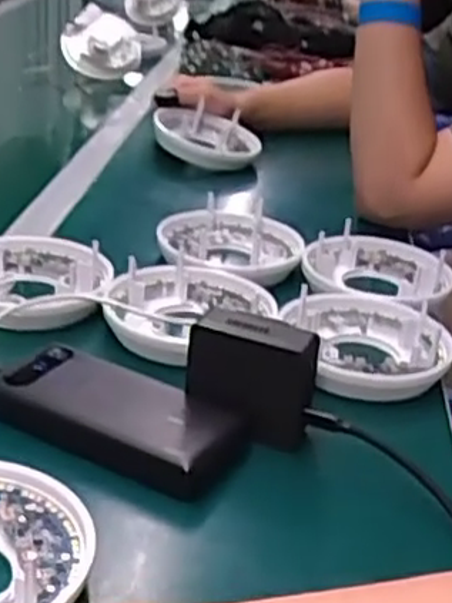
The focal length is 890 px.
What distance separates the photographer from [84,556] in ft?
1.41

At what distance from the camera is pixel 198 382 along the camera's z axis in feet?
1.81

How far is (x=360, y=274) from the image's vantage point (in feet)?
2.59

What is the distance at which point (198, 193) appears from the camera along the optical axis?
974mm

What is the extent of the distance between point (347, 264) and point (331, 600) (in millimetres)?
481

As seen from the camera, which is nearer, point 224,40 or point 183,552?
point 183,552

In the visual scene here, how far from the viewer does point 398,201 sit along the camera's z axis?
0.85 meters

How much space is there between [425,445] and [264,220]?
29.1 cm

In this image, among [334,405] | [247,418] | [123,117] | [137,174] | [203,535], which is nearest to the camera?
[203,535]

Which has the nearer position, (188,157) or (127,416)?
(127,416)

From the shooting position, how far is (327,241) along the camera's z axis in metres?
0.79

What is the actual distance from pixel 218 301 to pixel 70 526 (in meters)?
0.29

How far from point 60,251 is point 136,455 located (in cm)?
29.2

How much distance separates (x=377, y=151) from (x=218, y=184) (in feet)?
0.75

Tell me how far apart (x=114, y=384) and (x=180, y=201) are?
1.468ft

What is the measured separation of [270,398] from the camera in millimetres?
540

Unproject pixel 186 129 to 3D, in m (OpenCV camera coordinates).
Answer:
(-0.048, -0.207, 1.088)

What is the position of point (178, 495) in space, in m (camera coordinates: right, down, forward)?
(-0.027, 0.109, 0.496)

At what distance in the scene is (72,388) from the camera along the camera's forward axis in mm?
547

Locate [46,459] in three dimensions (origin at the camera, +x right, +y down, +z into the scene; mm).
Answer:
(-108, 95, 531)

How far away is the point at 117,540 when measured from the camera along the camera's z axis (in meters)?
0.47

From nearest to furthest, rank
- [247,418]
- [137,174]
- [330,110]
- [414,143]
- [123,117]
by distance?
1. [247,418]
2. [414,143]
3. [137,174]
4. [330,110]
5. [123,117]
